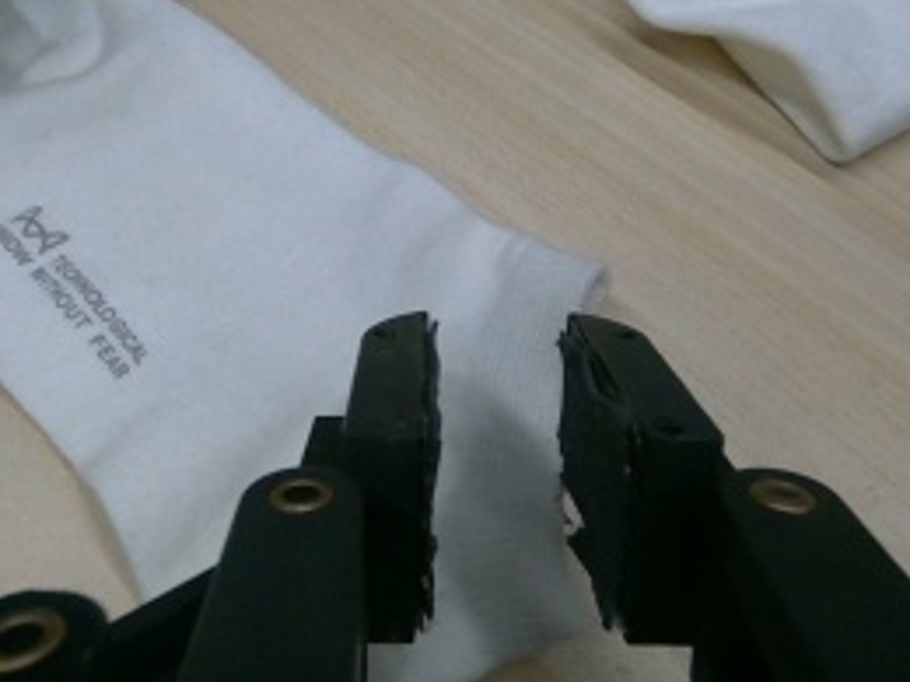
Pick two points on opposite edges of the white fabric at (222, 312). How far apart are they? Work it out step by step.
Physical size ~ 8.4 cm
Endpoints: (103, 504), (338, 127)
Size in the image = sqrt((338 - 103)**2 + (504 - 127)**2) = 444 px
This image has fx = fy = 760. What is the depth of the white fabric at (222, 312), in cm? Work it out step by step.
Depth = focal length * physical size / size in the image = 760 * 8.4 / 444 = 14.4 cm
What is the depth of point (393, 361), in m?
0.085
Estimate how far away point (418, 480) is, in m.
0.072
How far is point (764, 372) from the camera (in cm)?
13.4
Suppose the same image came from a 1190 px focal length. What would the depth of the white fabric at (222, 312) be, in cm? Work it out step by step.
Depth = focal length * physical size / size in the image = 1190 * 8.4 / 444 = 22.5 cm
